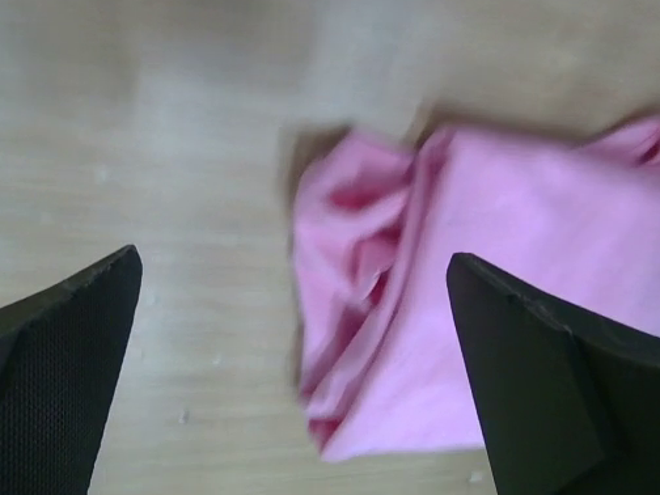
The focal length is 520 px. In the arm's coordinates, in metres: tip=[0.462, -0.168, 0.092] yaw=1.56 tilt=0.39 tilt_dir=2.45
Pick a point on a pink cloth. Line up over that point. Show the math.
Pink cloth: at (613, 223)
Going straight down, the gripper lands at: (255, 147)
Gap right in the picture ≈ 0.168 m
Gap up in the picture ≈ -0.048 m
Picture right, in the arm's axes = (cos(yaw), sin(yaw)) = (cos(1.56), sin(1.56)) = (0.011, 1.000)
Picture up, in the arm's axes = (-sin(yaw), cos(yaw)) = (-1.000, 0.011)
Move = gap right × picture right + gap up × picture up = 0.168 × (0.011, 1.000) + (-0.048) × (-1.000, 0.011) = (0.050, 0.167) m
Goal = tip + move = (0.462, -0.168) + (0.050, 0.167) = (0.512, -0.001) m
Distance to move = √(0.050² + 0.167²) = 0.174 m
Already lined up (within 0.02 m)? 0.174 ≥ 0.02, so no
